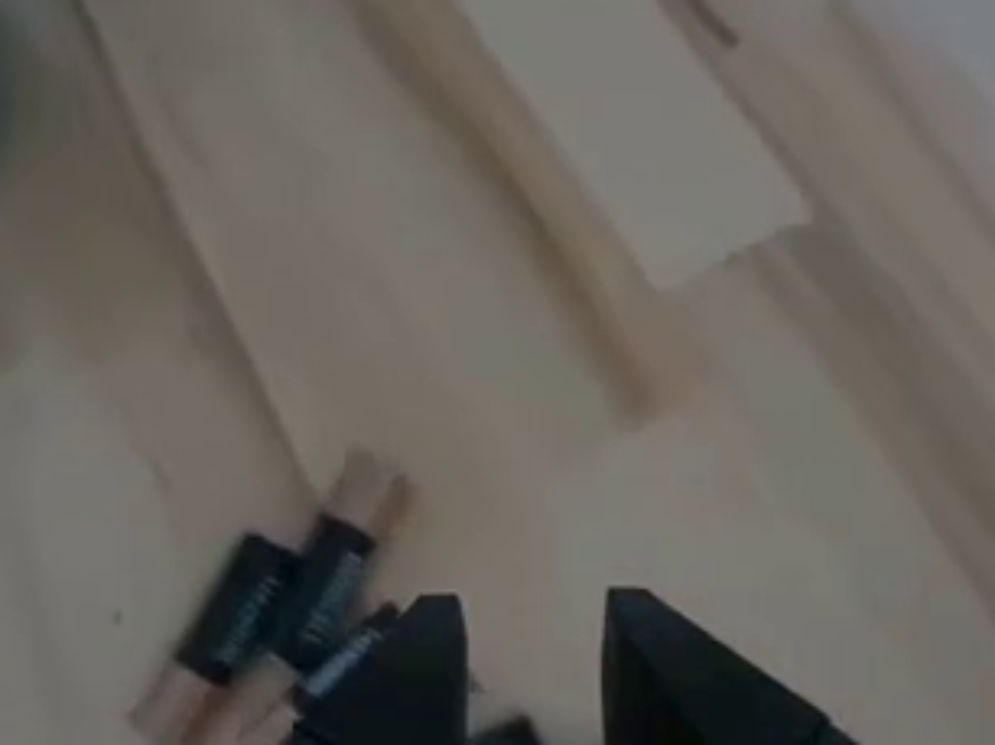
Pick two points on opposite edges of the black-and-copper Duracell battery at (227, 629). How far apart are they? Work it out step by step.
Real span ≈ 4.8 cm
Opposite edges: (155, 744), (279, 549)
Span in the image = √((279 − 155)² + (744 − 549)²) = 231 px
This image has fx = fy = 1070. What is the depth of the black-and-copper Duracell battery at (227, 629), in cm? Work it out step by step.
Depth = focal length × real span / span in the image = 1070 × 4.8 / 231 = 22.2 cm
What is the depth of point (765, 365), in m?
0.236
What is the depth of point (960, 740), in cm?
20.3
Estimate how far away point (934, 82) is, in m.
0.253
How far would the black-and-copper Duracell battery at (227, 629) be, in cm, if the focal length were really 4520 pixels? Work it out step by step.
Depth = focal length × real span / span in the image = 4520 × 4.8 / 231 = 93.9 cm
